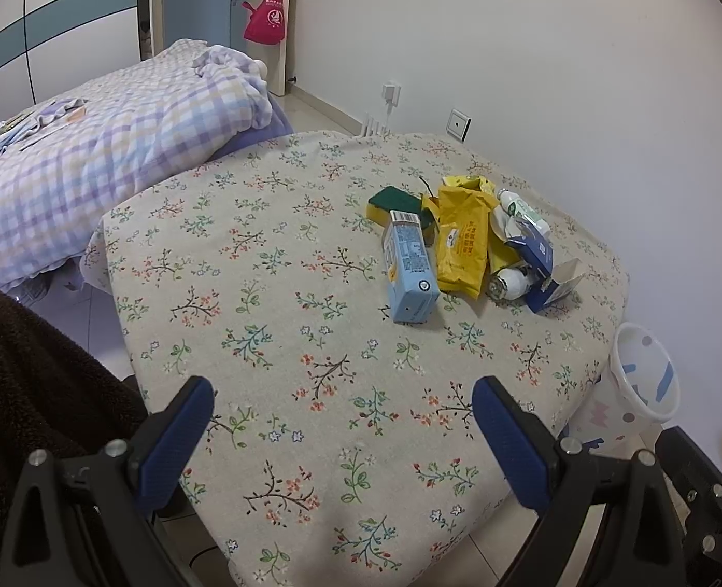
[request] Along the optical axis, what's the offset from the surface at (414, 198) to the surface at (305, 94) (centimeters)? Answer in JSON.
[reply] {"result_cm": 135.9}
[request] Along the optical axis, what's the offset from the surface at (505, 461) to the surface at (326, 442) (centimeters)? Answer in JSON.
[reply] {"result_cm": 14.5}
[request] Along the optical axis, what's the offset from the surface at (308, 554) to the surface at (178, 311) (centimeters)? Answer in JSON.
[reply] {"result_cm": 11.9}
